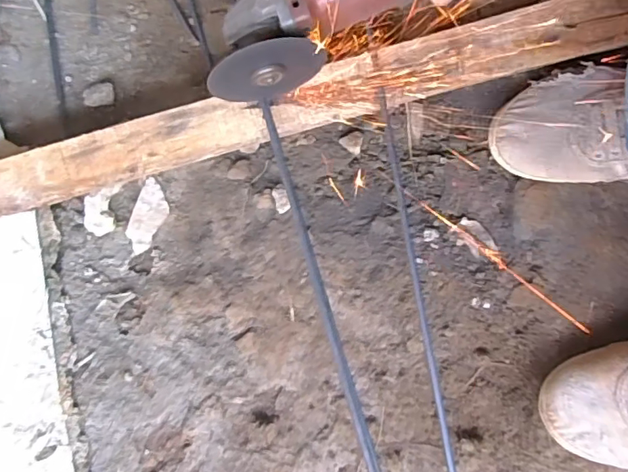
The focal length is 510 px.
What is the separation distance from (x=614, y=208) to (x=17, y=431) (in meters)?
0.632

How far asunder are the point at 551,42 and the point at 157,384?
1.674 ft

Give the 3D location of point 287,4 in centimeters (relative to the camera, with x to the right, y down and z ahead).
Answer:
(-2.1, -18.2, 38.7)

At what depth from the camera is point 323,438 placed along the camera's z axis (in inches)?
21.04

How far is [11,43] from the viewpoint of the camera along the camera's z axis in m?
0.606

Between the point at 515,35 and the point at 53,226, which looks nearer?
the point at 515,35

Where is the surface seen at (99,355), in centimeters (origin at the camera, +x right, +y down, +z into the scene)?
(-22.5, 12.4, 53.1)

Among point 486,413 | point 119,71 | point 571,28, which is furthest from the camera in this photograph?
point 119,71

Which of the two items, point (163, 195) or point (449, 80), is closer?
point (449, 80)

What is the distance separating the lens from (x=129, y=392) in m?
0.522

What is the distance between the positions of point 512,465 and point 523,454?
0.016 m

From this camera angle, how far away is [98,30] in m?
0.591

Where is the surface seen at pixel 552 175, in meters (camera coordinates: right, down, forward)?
(0.220, -0.057, 0.471)

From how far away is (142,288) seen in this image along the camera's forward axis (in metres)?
0.551

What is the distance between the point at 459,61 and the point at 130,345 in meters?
0.436

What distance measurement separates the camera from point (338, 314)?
0.548 m

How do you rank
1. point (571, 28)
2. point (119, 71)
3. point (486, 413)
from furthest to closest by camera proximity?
point (119, 71) > point (486, 413) > point (571, 28)

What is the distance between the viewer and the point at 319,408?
544 mm

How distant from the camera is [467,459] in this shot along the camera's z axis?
0.528 m

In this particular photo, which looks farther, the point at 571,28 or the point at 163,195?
the point at 163,195

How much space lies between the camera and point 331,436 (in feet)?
1.748

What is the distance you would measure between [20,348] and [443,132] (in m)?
0.500

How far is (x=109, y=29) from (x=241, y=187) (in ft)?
0.847
